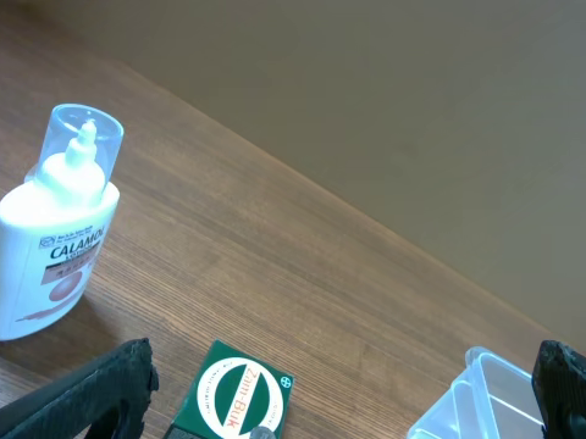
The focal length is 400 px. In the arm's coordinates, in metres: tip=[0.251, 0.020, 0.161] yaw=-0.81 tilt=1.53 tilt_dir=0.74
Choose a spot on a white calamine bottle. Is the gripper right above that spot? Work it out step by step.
White calamine bottle: pixel (54, 215)
Going straight down, the gripper lands: below the picture
Error right in the picture ≈ -0.111 m
Error up in the picture ≈ 0.096 m
Picture right, in the arm's axes = (cos(yaw), sin(yaw)) = (cos(-0.81), sin(-0.81)) = (0.689, -0.724)
Picture up, in the arm's axes = (-sin(yaw), cos(yaw)) = (0.724, 0.689)
Move = error right × picture right + error up × picture up = -0.111 × (0.689, -0.724) + 0.096 × (0.724, 0.689) = (-0.007, 0.147) m
Target = tip + move = (0.251, 0.020) + (-0.007, 0.147) = (0.244, 0.167) m
Length of the move = √((-0.007)² + 0.147²) = 0.147 m
Lined up (within 0.02 m)? 0.147 ≥ 0.02, so no
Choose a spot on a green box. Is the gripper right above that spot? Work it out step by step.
Green box: pixel (238, 396)
Going straight down, the gripper lands: below the picture
Error right in the picture ≈ 0.015 m
Error up in the picture ≈ 0.091 m
Picture right, in the arm's axes = (cos(yaw), sin(yaw)) = (cos(-0.81), sin(-0.81)) = (0.689, -0.724)
Picture up, in the arm's axes = (-sin(yaw), cos(yaw)) = (0.724, 0.689)
Move = error right × picture right + error up × picture up = 0.015 × (0.689, -0.724) + 0.091 × (0.724, 0.689) = (0.076, 0.052) m
Target = tip + move = (0.251, 0.020) + (0.076, 0.052) = (0.327, 0.072) m
Length of the move = √(0.076² + 0.052²) = 0.092 m
Lined up (within 0.02 m)? 0.092 ≥ 0.02, so no
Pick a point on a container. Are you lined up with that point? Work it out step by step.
Container: pixel (485, 409)
Going straight down, the gripper lands: below the picture
Error right in the picture ≈ 0.148 m
Error up in the picture ≈ 0.091 m
Picture right, in the arm's axes = (cos(yaw), sin(yaw)) = (cos(-0.81), sin(-0.81)) = (0.689, -0.724)
Picture up, in the arm's axes = (-sin(yaw), cos(yaw)) = (0.724, 0.689)
Move = error right × picture right + error up × picture up = 0.148 × (0.689, -0.724) + 0.091 × (0.724, 0.689) = (0.168, -0.044) m
Target = tip + move = (0.251, 0.020) + (0.168, -0.044) = (0.419, -0.024) m
Length of the move = √(0.168² + (-0.044)²) = 0.174 m
Lined up (within 0.02 m)? 0.174 ≥ 0.02, so no
